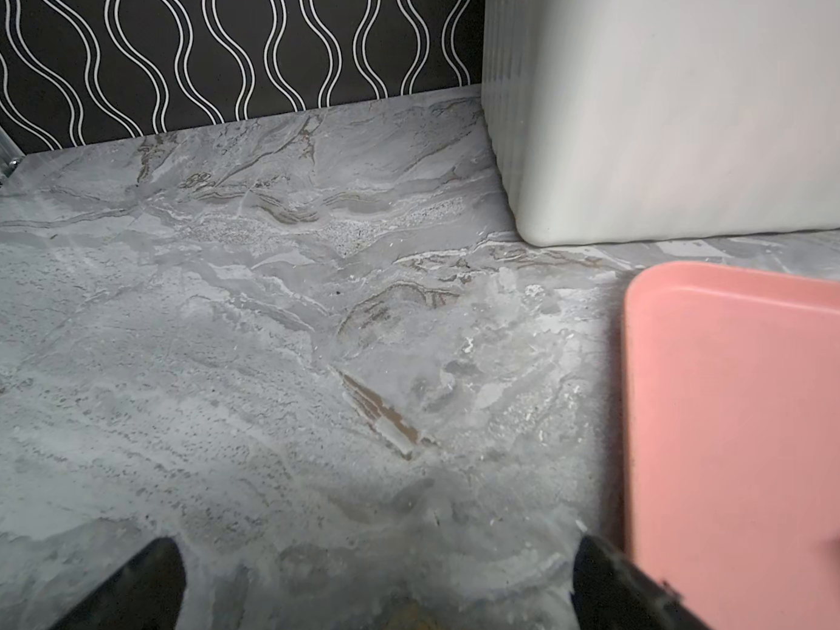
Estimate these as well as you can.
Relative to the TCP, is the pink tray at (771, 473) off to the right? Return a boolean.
True
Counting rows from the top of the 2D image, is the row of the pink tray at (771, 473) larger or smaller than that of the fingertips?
Smaller
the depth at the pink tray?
14 centimetres
